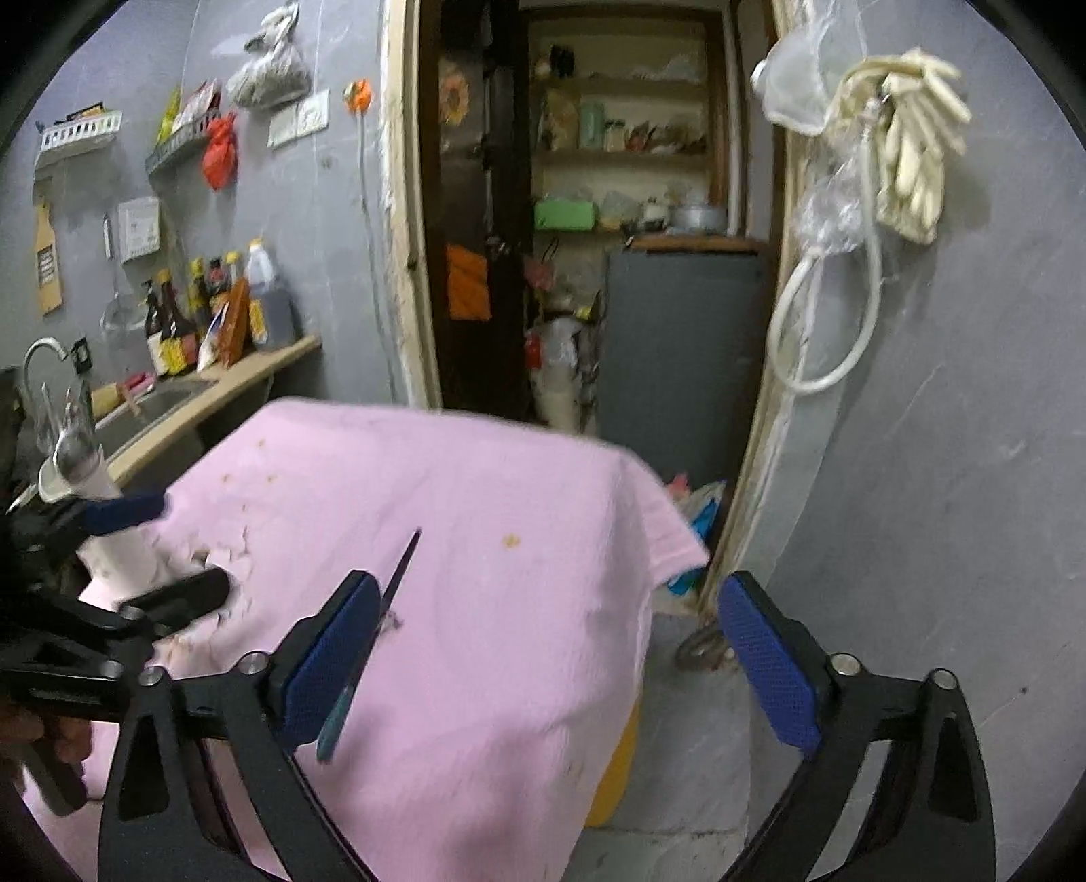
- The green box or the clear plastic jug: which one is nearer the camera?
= clear plastic jug
